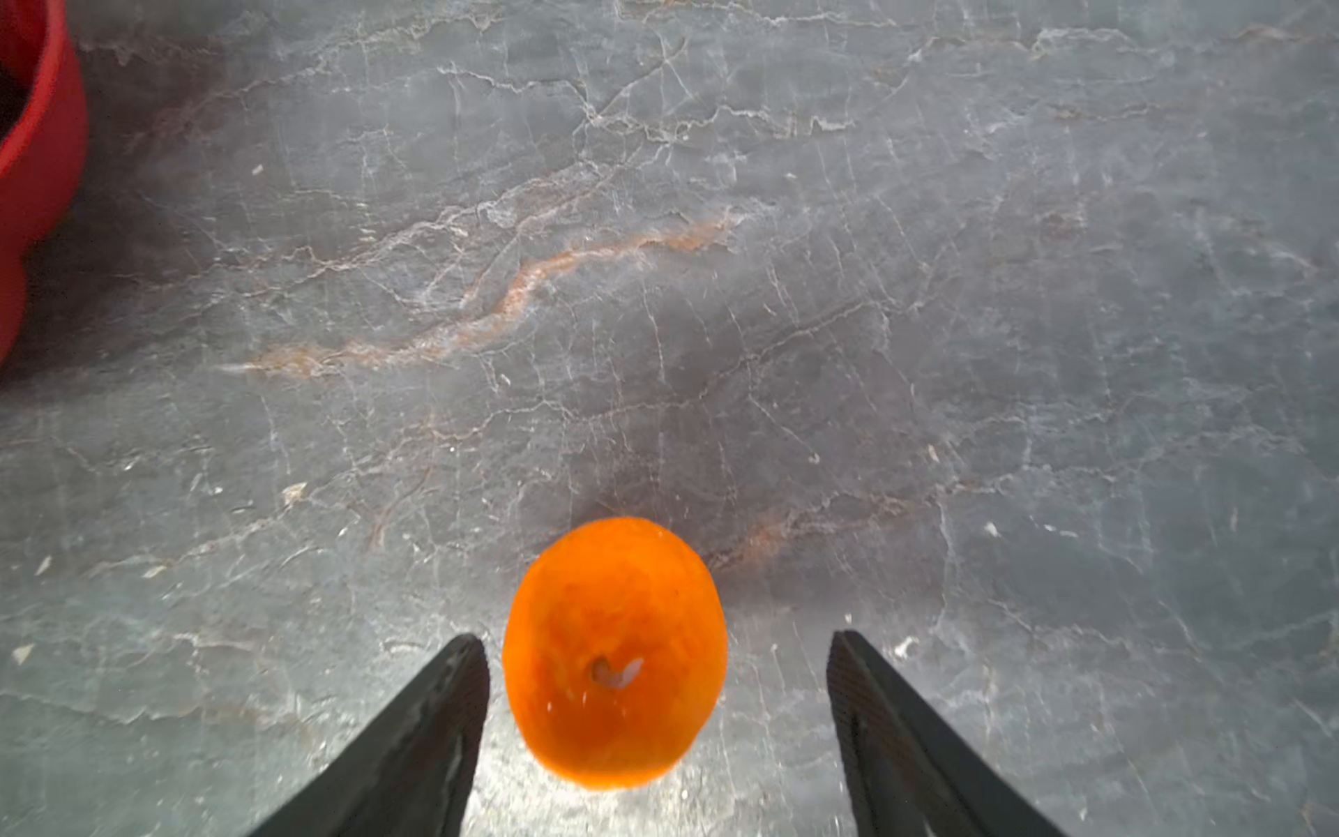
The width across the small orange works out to 6 cm.
